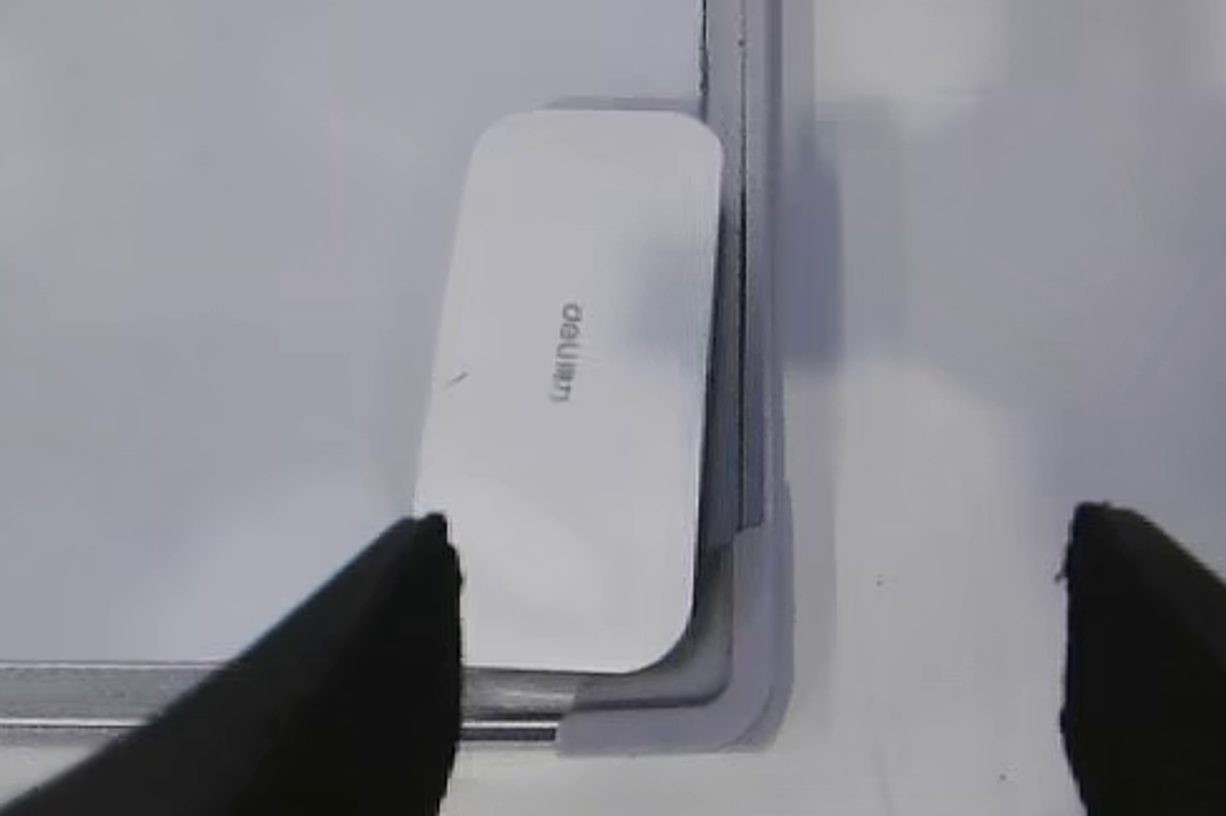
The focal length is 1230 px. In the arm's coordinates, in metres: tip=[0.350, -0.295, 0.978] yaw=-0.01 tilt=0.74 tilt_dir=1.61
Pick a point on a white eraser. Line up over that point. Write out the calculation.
White eraser: at (574, 340)
Where the gripper would land: (774, 668)
Gap right in the picture ≈ -0.044 m
Gap up in the picture ≈ 0.072 m
Picture right, in the arm's axes = (cos(yaw), sin(yaw)) = (cos(-0.01), sin(-0.01)) = (1.000, -0.010)
Picture up, in the arm's axes = (-sin(yaw), cos(yaw)) = (0.010, 1.000)
Move = gap right * picture right + gap up * picture up = -0.044 * (1.000, -0.010) + 0.072 * (0.010, 1.000) = (-0.043, 0.072) m
Target = tip + move = (0.350, -0.295) + (-0.043, 0.072) = (0.307, -0.223) m
Length of the move = sqrt((-0.043)^2 + 0.072^2) = 0.084 m
Lined up before moving (within 0.02 m)? 0.084 >= 0.02, so no
